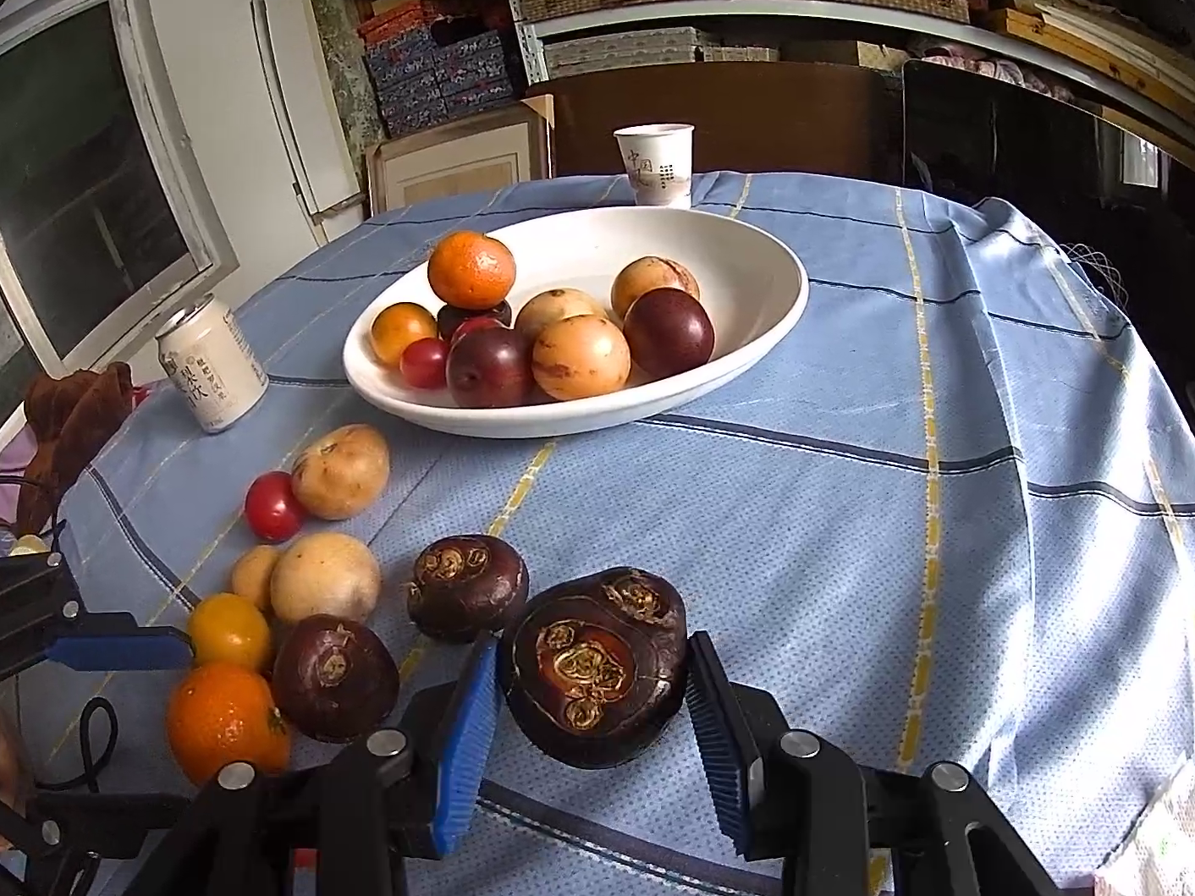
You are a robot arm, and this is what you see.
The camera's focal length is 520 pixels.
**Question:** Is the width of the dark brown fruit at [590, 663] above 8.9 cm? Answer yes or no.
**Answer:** No

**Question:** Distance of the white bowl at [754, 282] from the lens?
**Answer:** The white bowl at [754, 282] lies at roughly 0.272 m from the camera.

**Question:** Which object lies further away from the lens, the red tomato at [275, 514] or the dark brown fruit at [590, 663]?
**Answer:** Of the two, the red tomato at [275, 514] and the dark brown fruit at [590, 663], the farther is the red tomato.

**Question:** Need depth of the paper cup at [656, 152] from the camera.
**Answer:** The distance between the lens and the paper cup at [656, 152] is 0.377 m.

